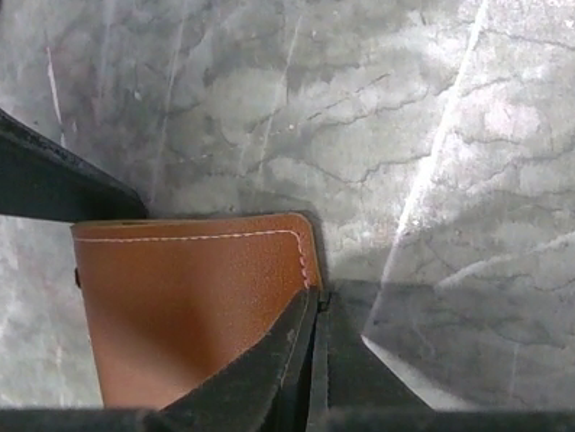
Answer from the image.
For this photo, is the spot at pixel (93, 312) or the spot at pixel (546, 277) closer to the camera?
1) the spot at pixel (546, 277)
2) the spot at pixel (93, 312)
1) the spot at pixel (546, 277)
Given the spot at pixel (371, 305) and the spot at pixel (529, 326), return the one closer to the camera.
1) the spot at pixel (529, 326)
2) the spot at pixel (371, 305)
1) the spot at pixel (529, 326)
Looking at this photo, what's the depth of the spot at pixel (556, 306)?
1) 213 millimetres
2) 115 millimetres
2) 115 millimetres
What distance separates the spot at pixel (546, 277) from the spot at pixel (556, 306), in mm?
6 millimetres
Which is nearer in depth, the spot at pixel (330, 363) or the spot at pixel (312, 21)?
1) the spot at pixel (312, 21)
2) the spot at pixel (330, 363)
2) the spot at pixel (330, 363)
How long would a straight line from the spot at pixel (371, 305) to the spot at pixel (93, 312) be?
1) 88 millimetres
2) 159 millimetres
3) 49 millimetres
1) 88 millimetres
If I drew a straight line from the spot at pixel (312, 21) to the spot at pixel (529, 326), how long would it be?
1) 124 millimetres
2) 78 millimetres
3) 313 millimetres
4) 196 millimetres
2) 78 millimetres
